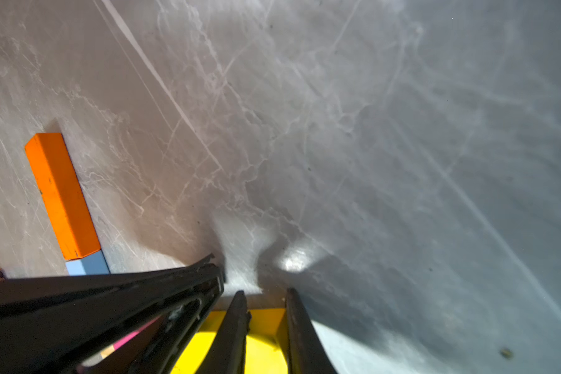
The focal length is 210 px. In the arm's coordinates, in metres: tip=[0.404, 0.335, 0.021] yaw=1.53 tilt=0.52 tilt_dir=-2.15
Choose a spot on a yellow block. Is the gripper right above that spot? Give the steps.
Yellow block: pixel (266, 343)
Spot straight below the gripper: (274, 293)
Offset right in the picture ≈ 0.002 m
Offset up in the picture ≈ -0.012 m
Picture right, in the arm's axes = (cos(yaw), sin(yaw)) = (cos(1.53), sin(1.53)) = (0.041, 0.999)
Picture up, in the arm's axes = (-sin(yaw), cos(yaw)) = (-0.999, 0.041)
Move = offset right × picture right + offset up × picture up = 0.002 × (0.041, 0.999) + (-0.012) × (-0.999, 0.041) = (0.012, 0.002) m
Goal = tip + move = (0.404, 0.335) + (0.012, 0.002) = (0.416, 0.337) m
Length of the move = √(0.012² + 0.002²) = 0.012 m
Lined up (within 0.02 m)? 0.012 < 0.02, so yes
